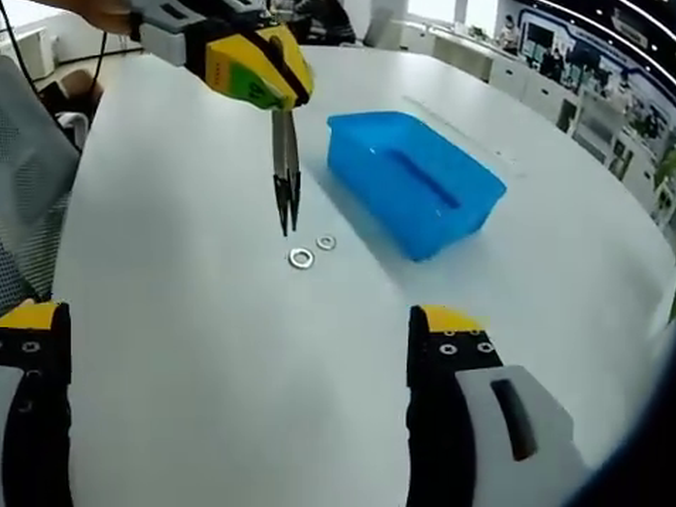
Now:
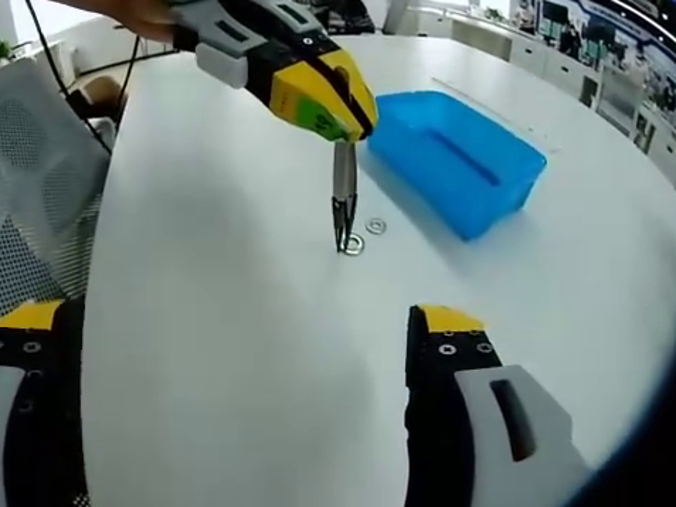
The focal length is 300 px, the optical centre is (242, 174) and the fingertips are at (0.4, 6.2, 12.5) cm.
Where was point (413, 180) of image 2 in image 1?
[368, 199]
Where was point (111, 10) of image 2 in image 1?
[72, 5]
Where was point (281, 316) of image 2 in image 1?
[231, 320]
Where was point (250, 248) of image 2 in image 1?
[204, 253]
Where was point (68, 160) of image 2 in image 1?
[38, 156]
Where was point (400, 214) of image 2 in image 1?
[351, 232]
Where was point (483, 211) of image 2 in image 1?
[438, 234]
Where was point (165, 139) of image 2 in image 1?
[134, 137]
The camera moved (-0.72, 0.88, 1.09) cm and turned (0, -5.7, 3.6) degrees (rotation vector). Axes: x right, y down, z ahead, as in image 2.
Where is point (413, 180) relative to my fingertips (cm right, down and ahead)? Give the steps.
Same point in image 1: (368, 199)
Lens distortion: noticeable, but triangulation still works here
Corrected for the turn = (368, 199) rotated by (0, 5.7, -3.6) degrees = (406, 191)
Parallax in y = 191 - 180 = 11 px
Pixels from centre = 191 - 174 = 17 px
Depth = (focal length * move down - pixels from centre * move ahead) / parallax = (300 * 0.88 - 17 * 1.09) / 11 = (264 - 18.53) / 11 = 245.47 / 11 = 22.3 cm
Right of the camera ≈ 14.3 cm
Down from the camera ≈ 0.5 cm
From the fingertips = (right, down, depth) - fingertips = (14.3, 0.5, 22.3) - (0.4, 6.2, 12.5) = (13.9, -5.7, 9.8) cm
Between the fingers? no
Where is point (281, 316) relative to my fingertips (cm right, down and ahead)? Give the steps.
Same point in image 1: (231, 320)
Lens distortion: too large to triangulate
Depth ≈ 15.7 cm
Right of the camera ≈ 2.2 cm
Down from the camera ≈ 8.1 cm
From the fingertips = (right, down, depth) - fingertips = (2.2, 8.1, 15.7) - (0.4, 6.2, 12.5) = (1.8, 1.9, 3.2) cm
Between the fingers? no
